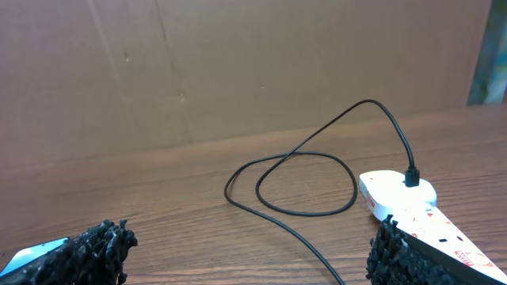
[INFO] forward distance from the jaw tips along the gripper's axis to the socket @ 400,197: 16.5 cm
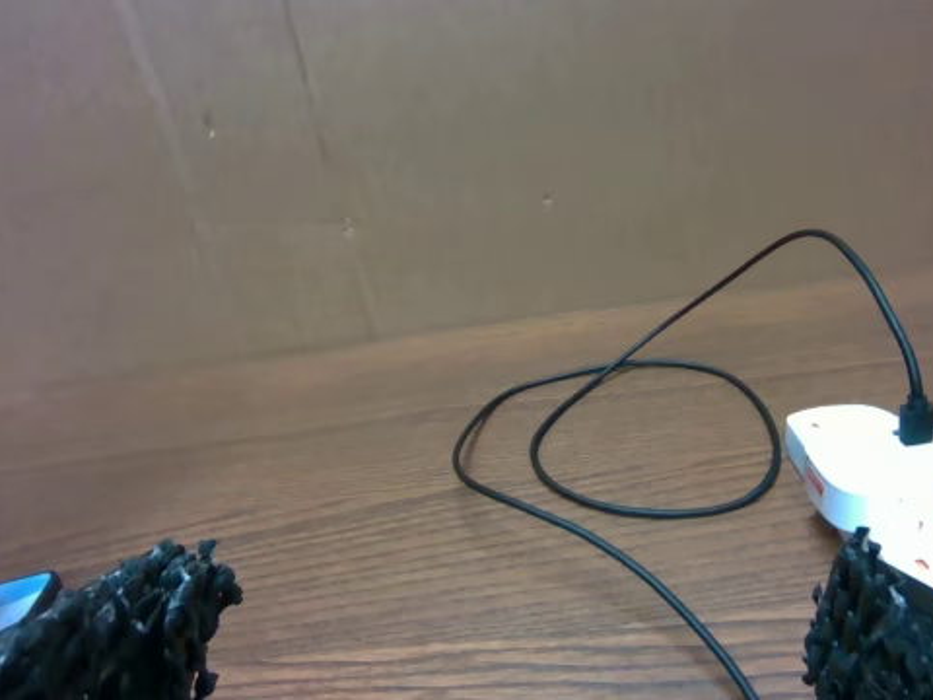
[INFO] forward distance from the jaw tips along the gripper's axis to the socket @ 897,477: 16.2 cm
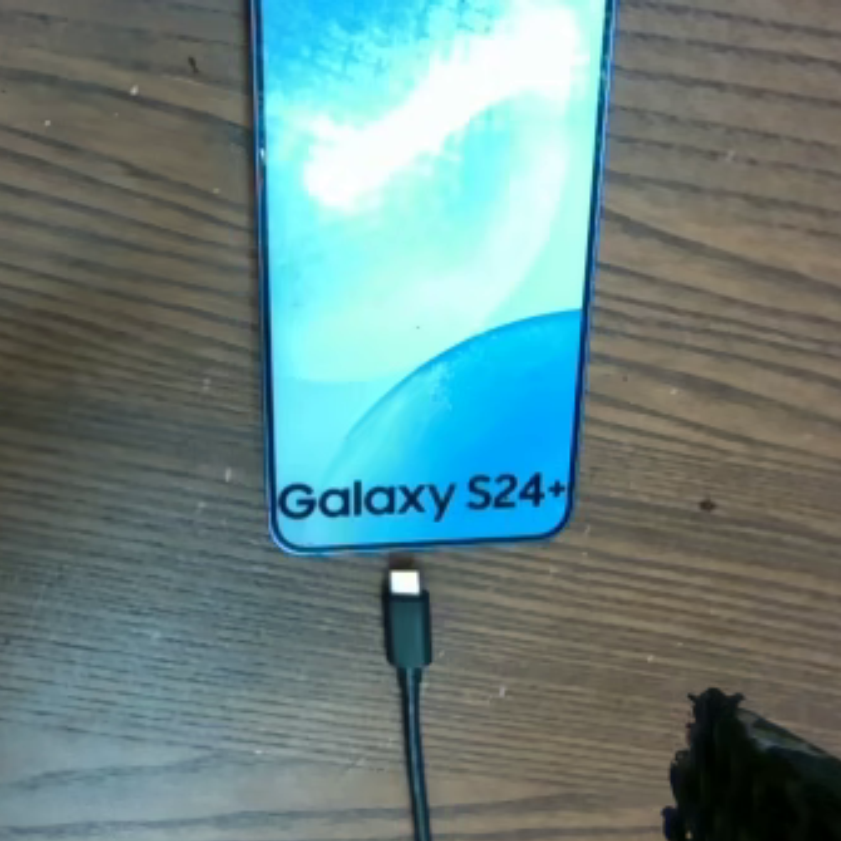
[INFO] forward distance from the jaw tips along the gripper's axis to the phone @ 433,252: 11.1 cm
